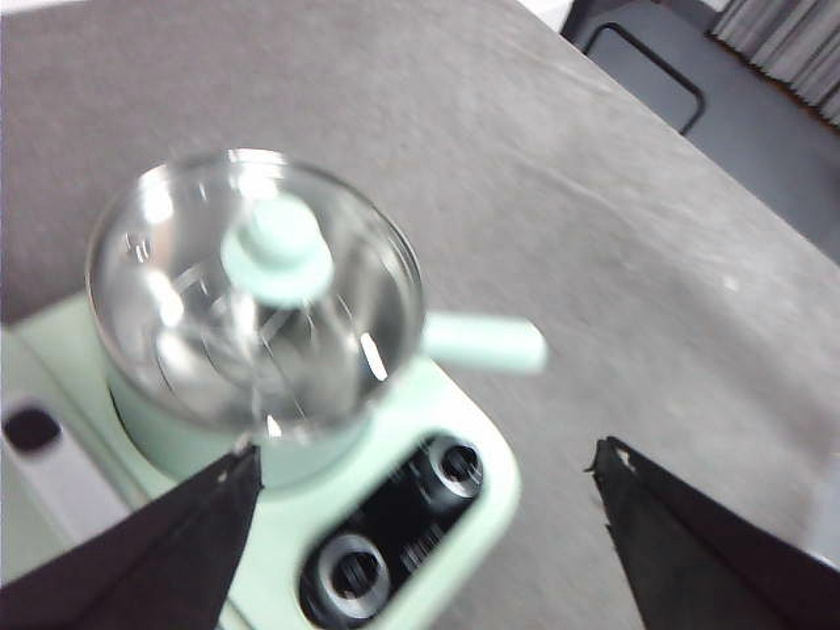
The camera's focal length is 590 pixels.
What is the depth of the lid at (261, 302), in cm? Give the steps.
Physical span ≈ 15.3 cm
Edges: (135, 185), (366, 400)
Span in the image = √((366 − 135)² + (400 − 185)²) = 316 px
Depth = focal length × physical span ÷ span in the image = 590 × 15.3 ÷ 316 = 28.6 cm
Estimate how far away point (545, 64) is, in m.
0.77
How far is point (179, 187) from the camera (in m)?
0.30
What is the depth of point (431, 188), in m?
0.58
